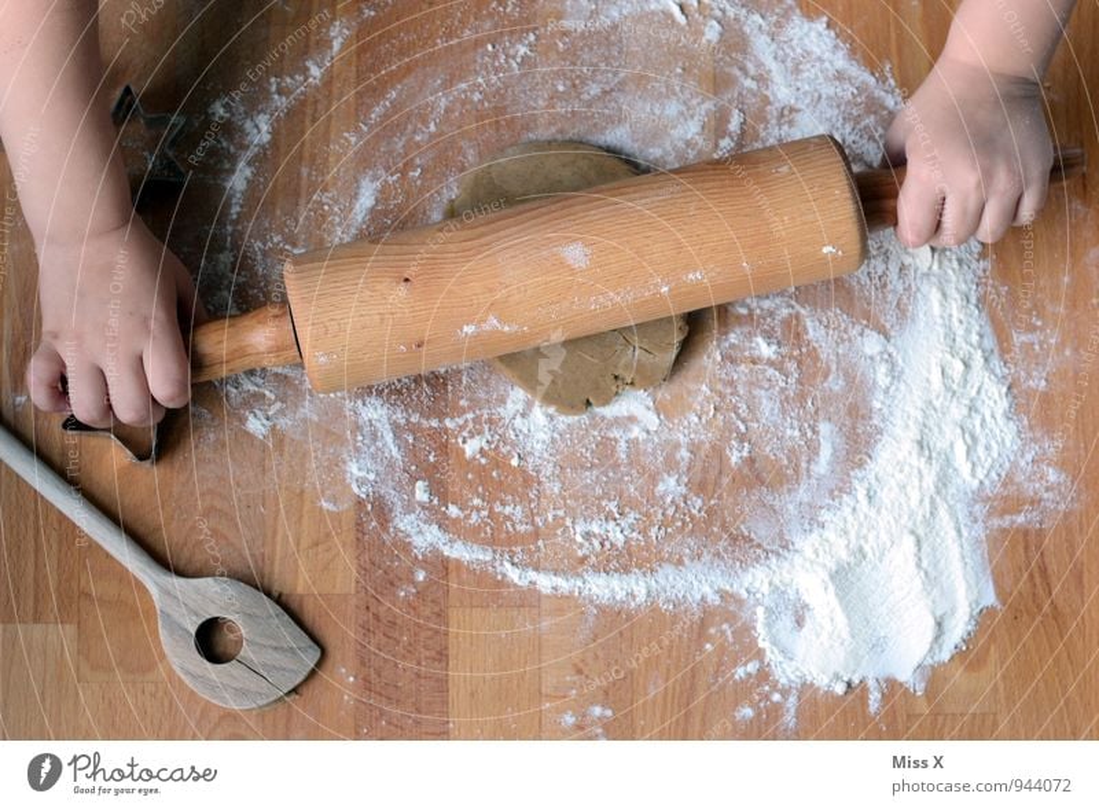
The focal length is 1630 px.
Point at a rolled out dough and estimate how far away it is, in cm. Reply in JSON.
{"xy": [580, 356], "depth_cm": 72.0}
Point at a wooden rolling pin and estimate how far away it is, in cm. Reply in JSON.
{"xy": [562, 267], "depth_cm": 67.0}
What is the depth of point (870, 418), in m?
0.730
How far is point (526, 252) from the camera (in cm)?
67.1
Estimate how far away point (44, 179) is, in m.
0.702
